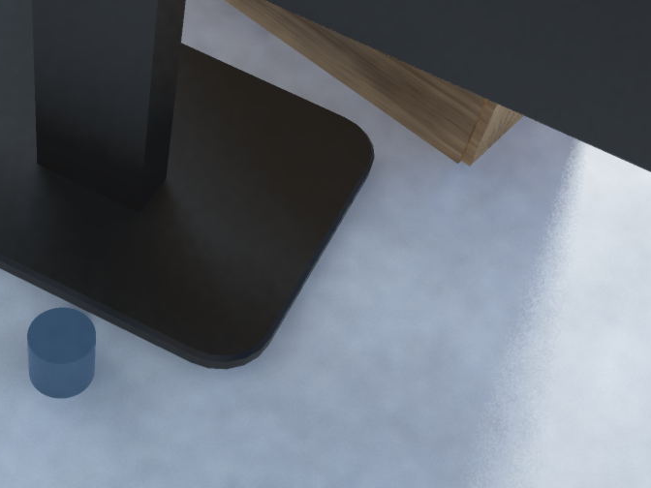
The depth of point [507, 121] is 58.1 cm.
Along the camera's viewing axis, the cylinder seen at [61, 352] is 42.8 cm out.
Looking through the camera, point [550, 332] is about 51.6 cm away.
Measured in 3D, the distance from the cylinder seen at [61, 352] to point [394, 56] is 17.5 cm.
The picture puts point [134, 49] at a depth of 42.7 cm.
Behind point [394, 56], at a greater camera distance, sits point [32, 134], by 10.8 cm.
